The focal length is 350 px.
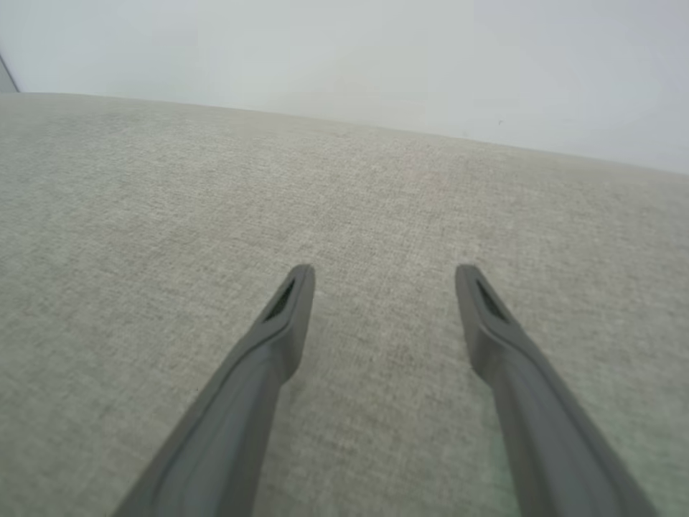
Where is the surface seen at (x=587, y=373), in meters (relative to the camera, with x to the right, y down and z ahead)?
(0.069, 0.033, 0.092)

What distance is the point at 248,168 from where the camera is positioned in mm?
199

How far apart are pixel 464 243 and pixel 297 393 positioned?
0.087 meters

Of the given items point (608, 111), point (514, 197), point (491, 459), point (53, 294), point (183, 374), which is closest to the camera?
point (491, 459)

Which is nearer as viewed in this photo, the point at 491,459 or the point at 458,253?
the point at 491,459

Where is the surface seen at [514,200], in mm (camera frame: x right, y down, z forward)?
(86, -29, 167)

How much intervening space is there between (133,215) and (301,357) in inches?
4.58

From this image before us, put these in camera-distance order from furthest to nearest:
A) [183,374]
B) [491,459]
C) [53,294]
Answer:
[53,294], [183,374], [491,459]

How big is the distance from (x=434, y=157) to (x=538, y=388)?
175mm

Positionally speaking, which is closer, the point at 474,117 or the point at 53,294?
the point at 53,294

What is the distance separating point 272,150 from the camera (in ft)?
0.723

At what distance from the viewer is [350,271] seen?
128 millimetres

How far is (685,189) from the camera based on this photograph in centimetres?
17.8

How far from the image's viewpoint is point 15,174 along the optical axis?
20.4 cm

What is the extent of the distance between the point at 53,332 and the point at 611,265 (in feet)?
0.639

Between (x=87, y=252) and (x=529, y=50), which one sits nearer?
(x=87, y=252)

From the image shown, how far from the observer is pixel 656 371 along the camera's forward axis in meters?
0.090

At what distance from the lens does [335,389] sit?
0.094m

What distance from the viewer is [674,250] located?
0.132 m

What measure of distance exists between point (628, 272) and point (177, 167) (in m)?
0.223

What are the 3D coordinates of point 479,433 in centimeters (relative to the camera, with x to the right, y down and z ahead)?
(3.3, 4.3, 8.2)

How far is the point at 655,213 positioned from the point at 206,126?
28.6 cm

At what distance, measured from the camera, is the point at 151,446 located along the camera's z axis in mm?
86
